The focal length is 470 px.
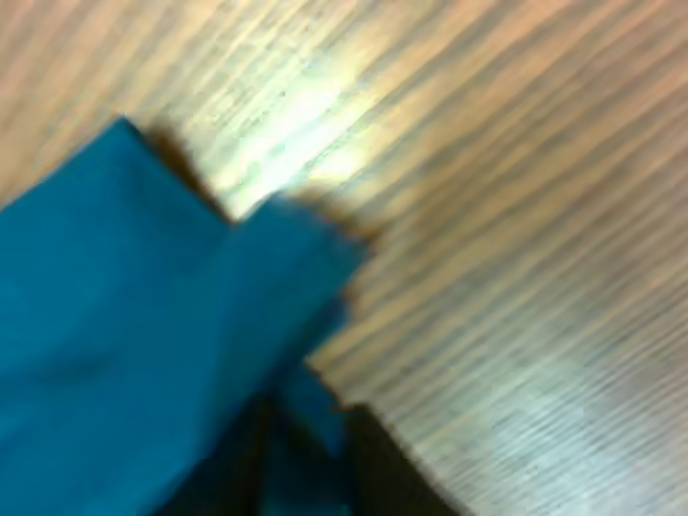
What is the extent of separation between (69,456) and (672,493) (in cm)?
18.2

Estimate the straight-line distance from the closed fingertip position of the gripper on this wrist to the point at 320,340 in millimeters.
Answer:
44

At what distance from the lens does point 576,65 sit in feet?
0.394

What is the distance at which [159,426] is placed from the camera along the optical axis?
135 mm

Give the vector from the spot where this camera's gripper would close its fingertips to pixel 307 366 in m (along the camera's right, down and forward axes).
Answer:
(-0.003, -0.002, 0.045)

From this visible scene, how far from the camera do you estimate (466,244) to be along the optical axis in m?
0.130

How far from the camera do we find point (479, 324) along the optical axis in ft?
0.441

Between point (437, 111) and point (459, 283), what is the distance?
0.047m

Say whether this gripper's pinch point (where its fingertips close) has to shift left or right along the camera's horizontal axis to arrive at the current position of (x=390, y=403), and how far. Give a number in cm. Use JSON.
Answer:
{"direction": "right", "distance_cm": 2.2}

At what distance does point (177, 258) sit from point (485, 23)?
103 mm

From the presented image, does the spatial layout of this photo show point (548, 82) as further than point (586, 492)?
No

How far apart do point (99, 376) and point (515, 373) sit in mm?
125

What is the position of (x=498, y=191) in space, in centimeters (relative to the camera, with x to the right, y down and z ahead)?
(4.1, -1.8, 12.7)

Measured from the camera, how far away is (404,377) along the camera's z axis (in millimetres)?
139

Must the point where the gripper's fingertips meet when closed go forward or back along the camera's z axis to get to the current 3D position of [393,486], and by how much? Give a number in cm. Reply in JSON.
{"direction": "back", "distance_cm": 3.2}

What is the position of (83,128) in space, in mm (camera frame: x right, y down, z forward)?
(-77, -38, 131)

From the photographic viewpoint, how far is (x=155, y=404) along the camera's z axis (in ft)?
0.442

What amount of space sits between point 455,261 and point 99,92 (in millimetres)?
113

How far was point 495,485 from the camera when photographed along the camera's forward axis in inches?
5.65

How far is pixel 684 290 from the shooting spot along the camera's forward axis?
129mm

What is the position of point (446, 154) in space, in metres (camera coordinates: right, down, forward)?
(0.027, -0.028, 0.126)

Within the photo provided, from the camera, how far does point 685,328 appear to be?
13.1 centimetres

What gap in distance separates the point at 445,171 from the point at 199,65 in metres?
0.073
